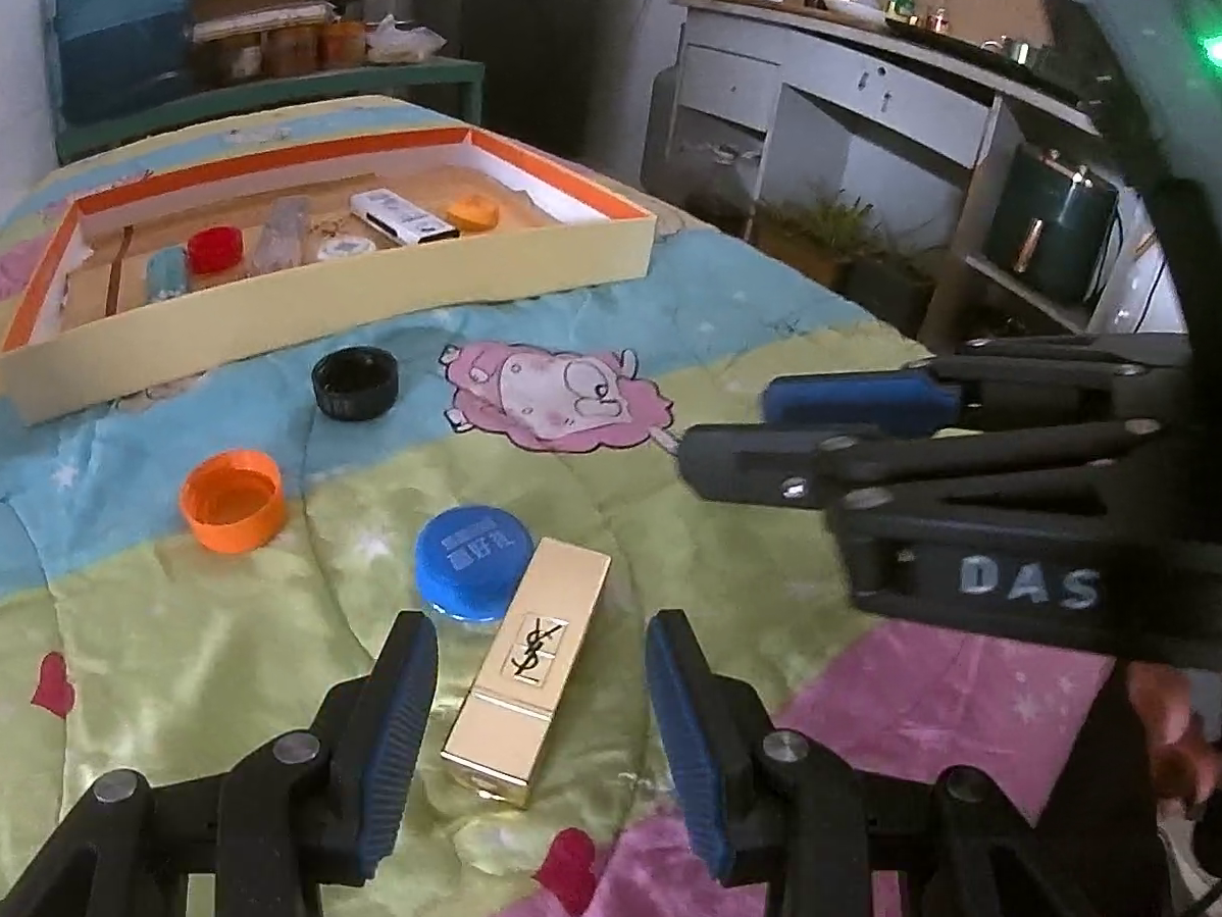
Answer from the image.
the blue cap physical width (centimeters)	2.7
d(the cartoon bedsheet near [34, 619], the blue cap near [476, 551]) (centimeters)	12.9
